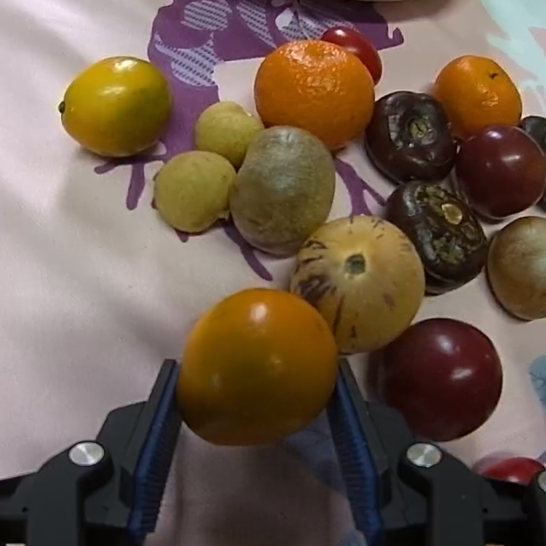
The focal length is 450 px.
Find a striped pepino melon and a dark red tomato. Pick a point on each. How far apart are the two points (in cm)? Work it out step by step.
Striped pepino melon: at (358, 284), depth ≈ 12.5 cm
Dark red tomato: at (440, 379), depth ≈ 11.5 cm
Gap in the image plane ≈ 3.5 cm
Depth gap = 12.5 - 11.5 = 1.0 cm
Distance = √(gap in the image plane² + depth gap²) = √(3.5² + 1.0²) = 3.6 cm
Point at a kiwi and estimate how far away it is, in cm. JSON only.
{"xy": [285, 199], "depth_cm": 13.6}
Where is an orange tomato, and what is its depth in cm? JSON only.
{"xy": [258, 366], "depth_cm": 9.7}
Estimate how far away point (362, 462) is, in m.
0.079
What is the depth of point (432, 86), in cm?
20.8
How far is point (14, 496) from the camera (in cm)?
6.8
